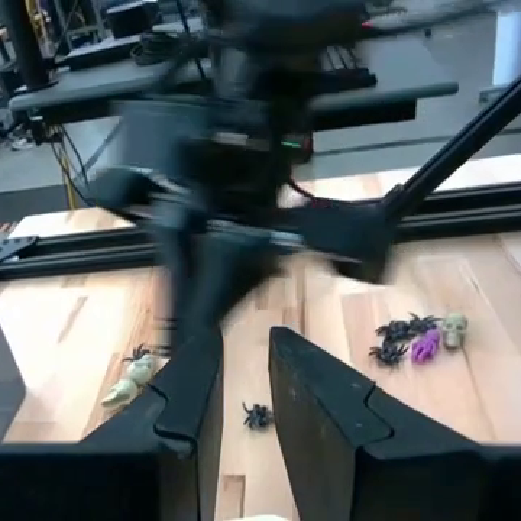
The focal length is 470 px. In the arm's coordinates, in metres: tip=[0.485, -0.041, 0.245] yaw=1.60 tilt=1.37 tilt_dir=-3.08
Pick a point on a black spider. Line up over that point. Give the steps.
Black spider: at (259, 418)
Where the gripper would land: below the image
Gap right in the image: about -0.008 m
Gap up in the image: about 0.175 m
Image right, in the arm's axes = (cos(yaw), sin(yaw)) = (cos(1.60), sin(1.60)) = (-0.029, 1.000)
Image up, in the arm's axes = (-sin(yaw), cos(yaw)) = (-1.000, -0.029)
Move = gap right * image right + gap up * image up = -0.008 * (-0.029, 1.000) + 0.175 * (-1.000, -0.029) = (-0.175, -0.013) m
Target = tip + move = (0.485, -0.041) + (-0.175, -0.013) = (0.310, -0.054) m
Distance to move = sqrt((-0.175)^2 + (-0.013)^2) = 0.175 m
Lined up to begin with (within 0.02 m)? 0.175 >= 0.02, so no
